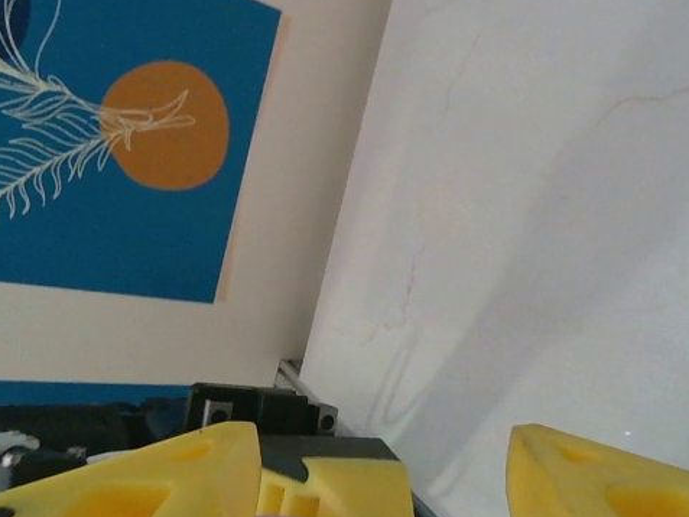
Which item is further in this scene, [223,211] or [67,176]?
[223,211]

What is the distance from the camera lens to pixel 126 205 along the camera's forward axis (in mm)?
727

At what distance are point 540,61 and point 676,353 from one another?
0.953 ft

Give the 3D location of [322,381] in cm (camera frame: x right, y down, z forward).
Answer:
(-2.9, 16.7, 77.6)

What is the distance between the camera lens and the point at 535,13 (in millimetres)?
533

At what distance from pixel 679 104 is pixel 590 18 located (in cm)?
13.0

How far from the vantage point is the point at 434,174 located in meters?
0.633

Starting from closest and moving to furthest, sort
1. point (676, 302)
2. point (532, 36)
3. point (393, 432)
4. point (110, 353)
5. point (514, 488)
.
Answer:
point (514, 488) < point (676, 302) < point (532, 36) < point (393, 432) < point (110, 353)

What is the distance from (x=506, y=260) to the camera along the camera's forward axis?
522 mm

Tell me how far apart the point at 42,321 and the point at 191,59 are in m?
0.373

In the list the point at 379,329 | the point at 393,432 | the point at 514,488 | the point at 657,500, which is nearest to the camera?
the point at 657,500

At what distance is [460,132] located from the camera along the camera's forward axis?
0.604 metres

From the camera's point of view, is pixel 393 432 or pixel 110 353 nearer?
pixel 393 432

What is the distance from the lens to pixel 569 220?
465mm

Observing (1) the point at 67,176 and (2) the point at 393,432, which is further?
(1) the point at 67,176

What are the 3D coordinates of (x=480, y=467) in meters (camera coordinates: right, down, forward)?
(0.124, 0.190, 0.513)

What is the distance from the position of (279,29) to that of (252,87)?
8.6 centimetres

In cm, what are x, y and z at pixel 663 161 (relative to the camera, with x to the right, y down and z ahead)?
(23.4, -7.1, 40.0)

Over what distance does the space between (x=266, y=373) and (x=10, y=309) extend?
354mm

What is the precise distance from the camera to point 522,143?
20.63 inches

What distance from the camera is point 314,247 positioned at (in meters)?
0.865

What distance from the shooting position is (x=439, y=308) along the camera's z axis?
591 mm

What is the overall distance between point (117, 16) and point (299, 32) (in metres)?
0.231
